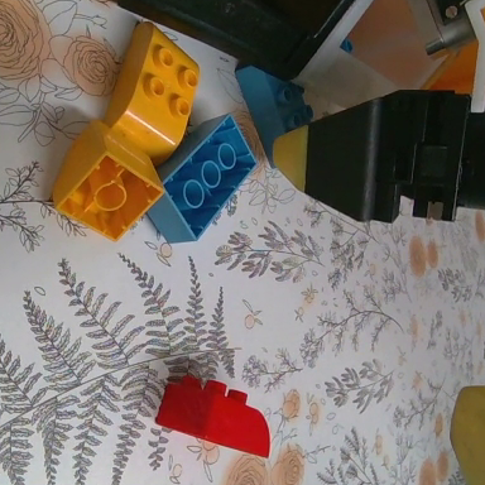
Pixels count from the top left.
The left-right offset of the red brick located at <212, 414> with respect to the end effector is 4 mm right.
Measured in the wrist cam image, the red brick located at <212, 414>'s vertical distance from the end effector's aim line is 89 mm down.
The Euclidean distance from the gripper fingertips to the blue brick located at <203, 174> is 159 mm.
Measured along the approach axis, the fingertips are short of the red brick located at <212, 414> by 85 mm.
